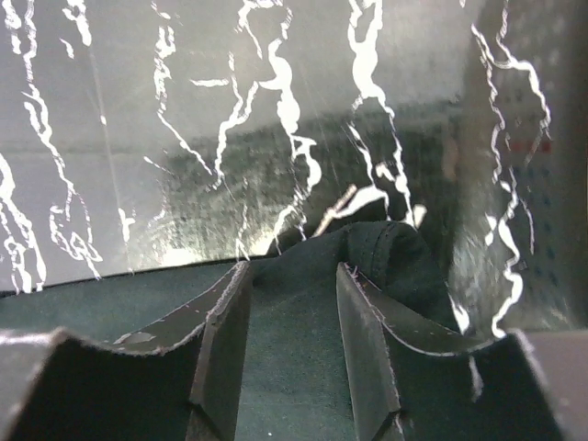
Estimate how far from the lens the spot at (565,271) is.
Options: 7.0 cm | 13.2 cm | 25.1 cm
13.2 cm
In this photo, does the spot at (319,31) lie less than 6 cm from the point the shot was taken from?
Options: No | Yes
No
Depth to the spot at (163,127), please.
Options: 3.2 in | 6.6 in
6.6 in
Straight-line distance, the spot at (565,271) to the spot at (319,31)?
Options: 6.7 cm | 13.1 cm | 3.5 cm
13.1 cm
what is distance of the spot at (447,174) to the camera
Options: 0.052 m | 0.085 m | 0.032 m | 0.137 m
0.137 m
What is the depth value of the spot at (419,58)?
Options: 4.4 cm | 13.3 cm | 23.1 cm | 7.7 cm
13.3 cm
